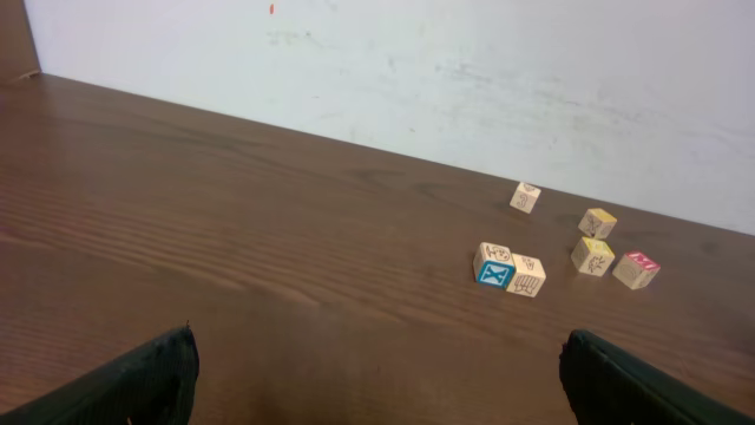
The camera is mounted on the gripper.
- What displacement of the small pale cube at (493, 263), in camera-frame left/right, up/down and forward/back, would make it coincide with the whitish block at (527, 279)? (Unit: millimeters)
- right by 33 mm / down by 15 mm / back by 2 mm
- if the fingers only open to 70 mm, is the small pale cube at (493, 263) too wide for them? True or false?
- false
